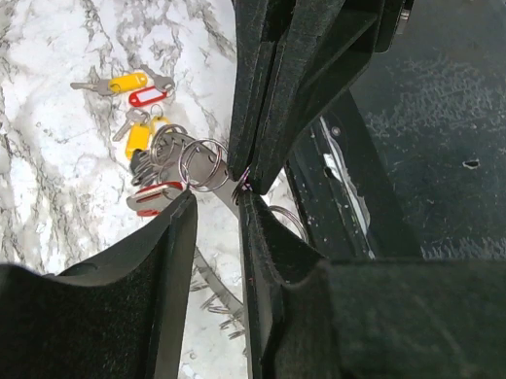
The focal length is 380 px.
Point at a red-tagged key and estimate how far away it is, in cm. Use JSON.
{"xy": [147, 96], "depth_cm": 47.3}
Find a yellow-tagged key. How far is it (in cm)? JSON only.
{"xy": [131, 82], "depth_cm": 47.9}
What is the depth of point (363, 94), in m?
0.537
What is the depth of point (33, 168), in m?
0.410
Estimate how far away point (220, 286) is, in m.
0.392
